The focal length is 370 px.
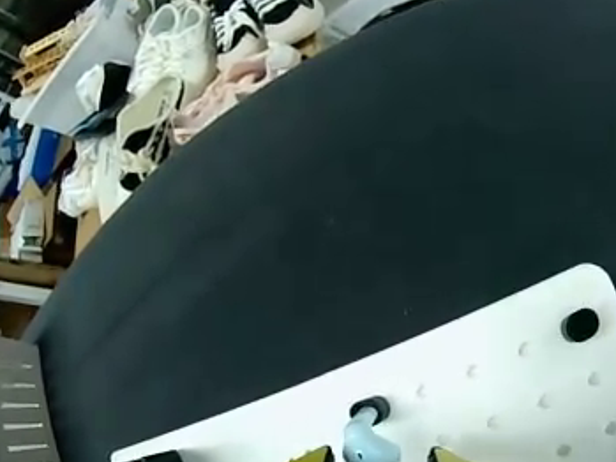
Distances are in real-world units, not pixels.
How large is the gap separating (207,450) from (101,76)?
778 mm

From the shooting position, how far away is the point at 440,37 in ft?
0.570

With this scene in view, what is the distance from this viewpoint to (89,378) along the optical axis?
0.241 metres

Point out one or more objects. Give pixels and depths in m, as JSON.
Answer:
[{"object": "light blue earbud", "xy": [369, 443], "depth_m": 0.088}, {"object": "board", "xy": [516, 415], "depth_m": 0.100}]

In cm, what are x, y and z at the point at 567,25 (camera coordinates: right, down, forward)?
(12.6, -12.1, 14.2)

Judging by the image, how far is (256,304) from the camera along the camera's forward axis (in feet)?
0.573

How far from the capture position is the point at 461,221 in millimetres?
139

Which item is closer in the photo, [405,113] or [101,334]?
[405,113]

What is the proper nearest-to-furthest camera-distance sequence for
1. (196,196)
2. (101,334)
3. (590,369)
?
1. (590,369)
2. (196,196)
3. (101,334)

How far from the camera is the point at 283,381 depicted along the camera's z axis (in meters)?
0.156

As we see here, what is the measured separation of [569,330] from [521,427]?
38mm

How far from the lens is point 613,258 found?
0.105 meters

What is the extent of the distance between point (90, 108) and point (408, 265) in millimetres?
877

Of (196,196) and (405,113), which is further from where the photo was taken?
(196,196)

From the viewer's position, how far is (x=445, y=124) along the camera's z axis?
156 mm

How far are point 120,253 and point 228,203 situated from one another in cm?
10.8

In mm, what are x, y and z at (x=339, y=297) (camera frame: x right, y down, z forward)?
(13, 28, 154)

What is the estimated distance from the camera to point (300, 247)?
0.562ft
